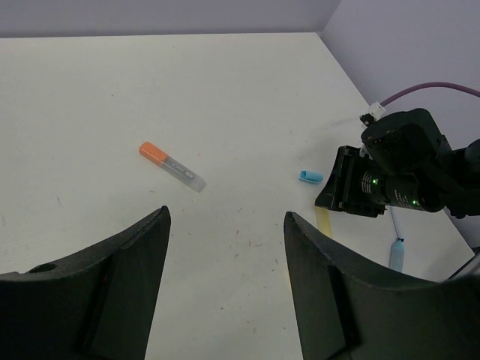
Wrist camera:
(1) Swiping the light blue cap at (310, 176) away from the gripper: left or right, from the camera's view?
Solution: right
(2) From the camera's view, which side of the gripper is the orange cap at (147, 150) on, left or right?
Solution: left
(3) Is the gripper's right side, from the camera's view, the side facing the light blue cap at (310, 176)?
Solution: yes
